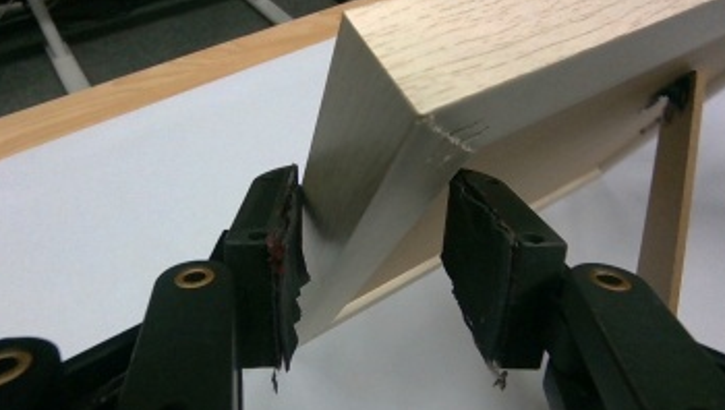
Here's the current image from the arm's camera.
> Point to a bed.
No bed in this image
> Find the distance between the spot at pixel <479, 98> and the camera. Answer in mm.
79 mm
> Give a pixel on a chipped mitre joint, and its distance along the optical axis in mm.
<450, 133>, 85 mm
